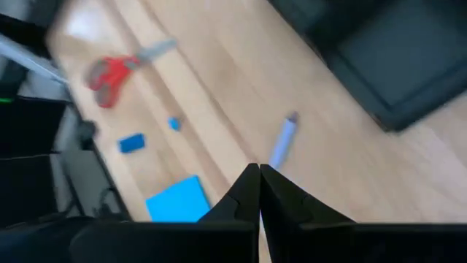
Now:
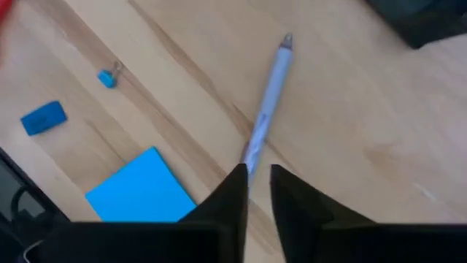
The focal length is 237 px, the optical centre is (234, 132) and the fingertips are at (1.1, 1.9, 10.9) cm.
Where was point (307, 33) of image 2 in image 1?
[308, 113]
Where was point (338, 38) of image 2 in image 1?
[330, 119]
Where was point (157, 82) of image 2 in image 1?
[205, 131]
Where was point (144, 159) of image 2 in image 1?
[188, 182]
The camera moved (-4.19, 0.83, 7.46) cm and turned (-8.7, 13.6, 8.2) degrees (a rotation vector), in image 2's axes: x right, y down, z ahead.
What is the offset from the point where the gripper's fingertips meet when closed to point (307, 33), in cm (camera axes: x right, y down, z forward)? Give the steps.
Same point in image 1: (308, 113)
Lens distortion: small
With the camera's turn undone = (308, 113) rotated by (8.7, -13.6, -8.2) degrees = (245, 71)
Disparity in x = 245 - 307 = -62 px
Pixels from centre = 245 - 234 = 11 px
Depth = (focal length * move right - pixels from centre * move ahead) / disparity = (237 * (-4.19) - 11 * 7.46) / (-62) = (-993.03 - 82.06) / (-62) = -1075.09 / (-62) = 17.3 cm
Right of the camera = (x - centre x) * depth / focal length = (307 - 234) * 17.3 / 237 = 5.3 cm
Down from the camera = (y - centre y) * depth / focal length = (33 - 132) * 17.3 / 237 = -7.2 cm
Offset = (right, down, depth) - fingertips = (5.3, -7.2, 17.3) - (1.1, 1.9, 10.9) = (4.2, -9.1, 6.4) cm
Between the fingers? no
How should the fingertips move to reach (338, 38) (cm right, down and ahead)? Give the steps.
Same point in image 1: (330, 119)
Lens distortion: small
With the camera's turn undone = (330, 119) rotated by (8.7, -13.6, -8.2) degrees = (266, 75)
Disparity in x = 266 - 338 = -72 px
Pixels from centre = 266 - 234 = 32 px
Depth = (focal length * move right - pixels from centre * move ahead) / disparity = (237 * (-4.19) - 32 * 7.46) / (-72) = (-993.03 - 238.72) / (-72) = -1231.75 / (-72) = 17.1 cm
Right of the camera ≈ 7.6 cm
Down from the camera ≈ -6.9 cm
Offset = (right, down, depth) - fingertips = (7.6, -6.9, 17.1) - (1.1, 1.9, 10.9) = (6.5, -8.8, 6.2) cm
Between the fingers? no
